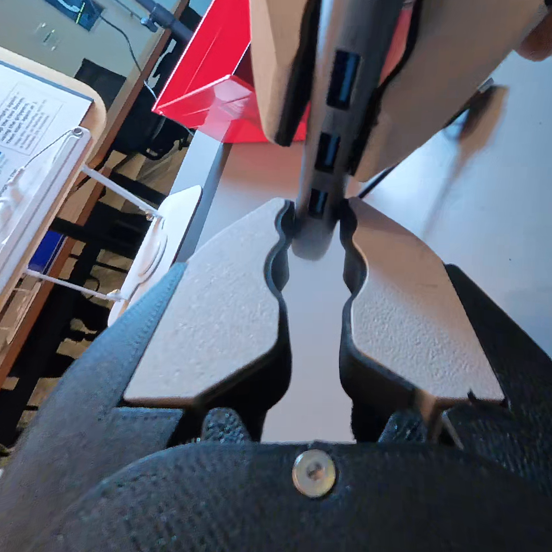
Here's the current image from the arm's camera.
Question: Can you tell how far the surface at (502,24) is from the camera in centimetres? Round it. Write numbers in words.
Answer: six centimetres

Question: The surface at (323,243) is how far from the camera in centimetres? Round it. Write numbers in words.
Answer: thirteen centimetres

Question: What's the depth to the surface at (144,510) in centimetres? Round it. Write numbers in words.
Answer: five centimetres

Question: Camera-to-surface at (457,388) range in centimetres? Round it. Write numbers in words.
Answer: six centimetres

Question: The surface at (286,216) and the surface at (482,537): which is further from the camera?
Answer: the surface at (286,216)

